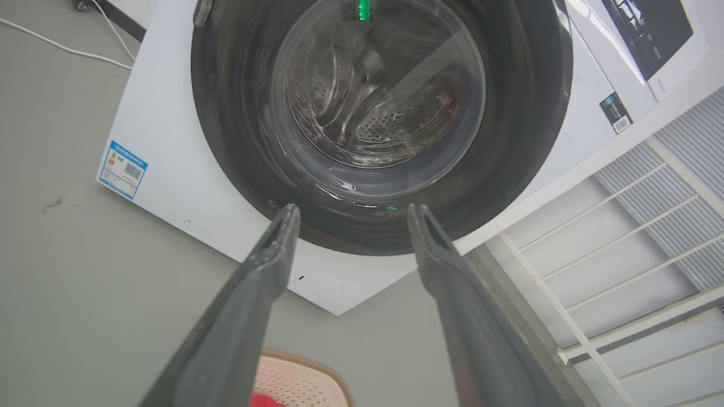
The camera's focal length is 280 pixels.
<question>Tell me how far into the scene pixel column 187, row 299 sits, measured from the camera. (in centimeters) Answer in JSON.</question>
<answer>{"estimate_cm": 53.6}</answer>
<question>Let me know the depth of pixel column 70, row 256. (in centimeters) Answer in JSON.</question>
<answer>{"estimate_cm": 45.0}</answer>
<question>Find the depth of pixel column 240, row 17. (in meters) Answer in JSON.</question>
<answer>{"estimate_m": 0.339}</answer>
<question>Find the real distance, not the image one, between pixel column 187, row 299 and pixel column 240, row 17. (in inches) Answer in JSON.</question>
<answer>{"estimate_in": 20.0}</answer>
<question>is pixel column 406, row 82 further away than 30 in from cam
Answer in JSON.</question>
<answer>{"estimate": false}</answer>
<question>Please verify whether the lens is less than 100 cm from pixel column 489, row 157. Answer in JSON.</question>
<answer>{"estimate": true}</answer>
